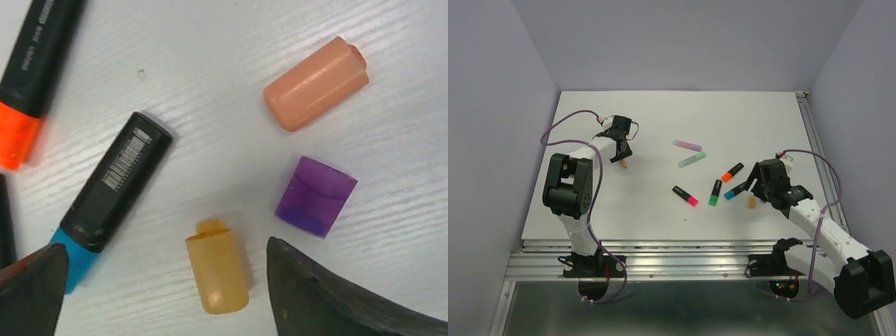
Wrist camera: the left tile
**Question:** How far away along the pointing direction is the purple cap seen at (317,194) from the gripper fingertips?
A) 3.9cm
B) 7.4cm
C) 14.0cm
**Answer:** A) 3.9cm

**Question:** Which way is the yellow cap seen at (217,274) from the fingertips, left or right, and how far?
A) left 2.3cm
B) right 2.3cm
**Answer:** B) right 2.3cm

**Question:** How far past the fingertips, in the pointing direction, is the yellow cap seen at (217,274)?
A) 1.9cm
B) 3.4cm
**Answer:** A) 1.9cm

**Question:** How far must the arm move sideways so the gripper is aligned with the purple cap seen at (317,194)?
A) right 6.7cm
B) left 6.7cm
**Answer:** A) right 6.7cm

